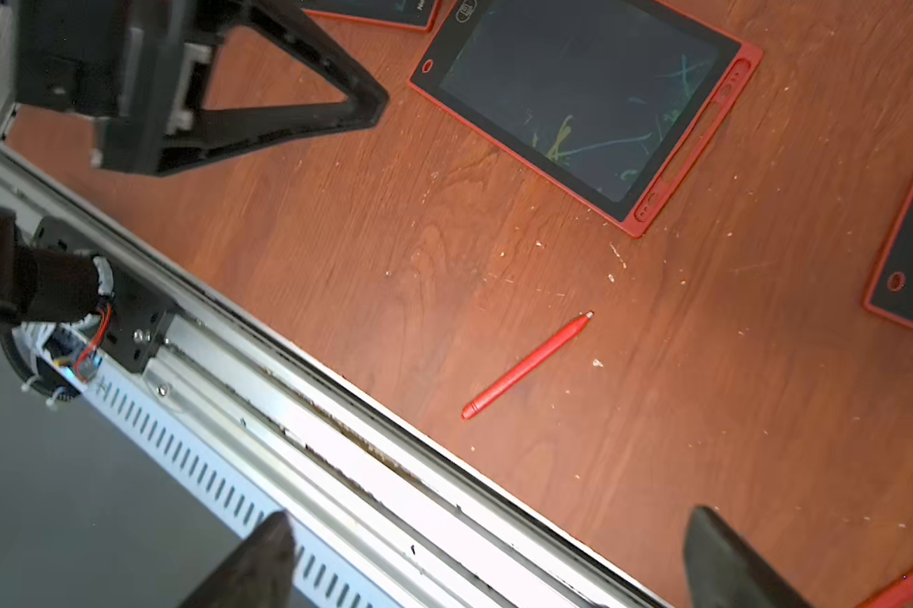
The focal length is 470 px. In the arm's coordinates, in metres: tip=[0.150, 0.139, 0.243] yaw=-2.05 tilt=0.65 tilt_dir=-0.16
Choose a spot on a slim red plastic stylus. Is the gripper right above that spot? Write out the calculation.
Slim red plastic stylus: at (526, 366)
Where the gripper would land: (582, 405)
Offset right in the image ≈ -0.038 m
Offset up in the image ≈ 0.025 m
Image right, in the arm's axes = (cos(yaw), sin(yaw)) = (cos(-2.05), sin(-2.05)) = (-0.461, -0.887)
Image up, in the arm's axes = (-sin(yaw), cos(yaw)) = (0.887, -0.461)
Move = offset right · image right + offset up · image up = -0.038 · (-0.461, -0.887) + 0.025 · (0.887, -0.461) = (0.040, 0.022) m
Target = tip + move = (0.150, 0.139) + (0.040, 0.022) = (0.190, 0.161) m
Distance to move = √(0.040² + 0.022²) = 0.046 m
Lined up (within 0.02 m)? 0.046 ≥ 0.02, so no
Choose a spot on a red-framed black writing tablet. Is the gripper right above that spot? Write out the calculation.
Red-framed black writing tablet: at (578, 75)
Where the gripper would land: (582, 405)
Offset right in the image ≈ 0.003 m
Offset up in the image ≈ 0.222 m
Image right, in the arm's axes = (cos(yaw), sin(yaw)) = (cos(-2.05), sin(-2.05)) = (-0.461, -0.887)
Image up, in the arm's axes = (-sin(yaw), cos(yaw)) = (0.887, -0.461)
Move = offset right · image right + offset up · image up = 0.003 · (-0.461, -0.887) + 0.222 · (0.887, -0.461) = (0.196, -0.105) m
Target = tip + move = (0.150, 0.139) + (0.196, -0.105) = (0.346, 0.034) m
Distance to move = √(0.196² + (-0.105)²) = 0.222 m
Lined up (within 0.02 m)? 0.222 ≥ 0.02, so no
